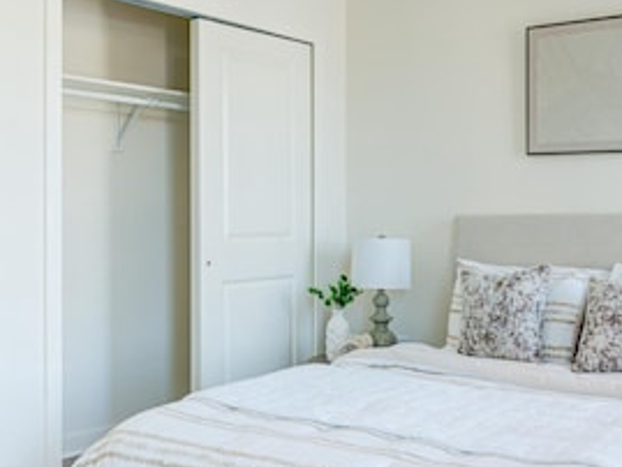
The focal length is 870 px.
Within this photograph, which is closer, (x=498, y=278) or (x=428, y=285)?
(x=498, y=278)

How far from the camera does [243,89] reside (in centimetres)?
423

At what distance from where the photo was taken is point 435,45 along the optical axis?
14.5 ft

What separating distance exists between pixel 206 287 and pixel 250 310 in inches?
12.4

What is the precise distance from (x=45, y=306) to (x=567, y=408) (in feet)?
6.50

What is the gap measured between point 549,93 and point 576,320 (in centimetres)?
115

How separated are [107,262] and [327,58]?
5.16 feet

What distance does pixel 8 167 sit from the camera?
328cm

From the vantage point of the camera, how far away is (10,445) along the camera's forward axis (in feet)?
10.9

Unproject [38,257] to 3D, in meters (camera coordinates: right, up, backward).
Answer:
(-1.03, -0.09, -3.37)

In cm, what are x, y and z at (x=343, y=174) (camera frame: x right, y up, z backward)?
(19, 33, -479)

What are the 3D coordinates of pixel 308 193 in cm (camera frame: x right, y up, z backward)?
(-1, 22, -461)

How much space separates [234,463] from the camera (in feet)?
7.31

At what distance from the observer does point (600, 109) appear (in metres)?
3.79

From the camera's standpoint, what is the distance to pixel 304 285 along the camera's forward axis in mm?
4601

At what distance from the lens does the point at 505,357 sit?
337 centimetres

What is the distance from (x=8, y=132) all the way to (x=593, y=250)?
244 cm

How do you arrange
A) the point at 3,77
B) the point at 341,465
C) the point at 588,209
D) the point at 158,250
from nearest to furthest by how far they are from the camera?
the point at 341,465
the point at 3,77
the point at 588,209
the point at 158,250

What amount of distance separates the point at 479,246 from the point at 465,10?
119 centimetres

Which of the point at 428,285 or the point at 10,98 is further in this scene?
the point at 428,285

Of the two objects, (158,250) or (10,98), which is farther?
(158,250)

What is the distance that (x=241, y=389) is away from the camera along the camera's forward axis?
2.85m

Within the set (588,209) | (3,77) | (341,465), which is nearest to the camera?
(341,465)
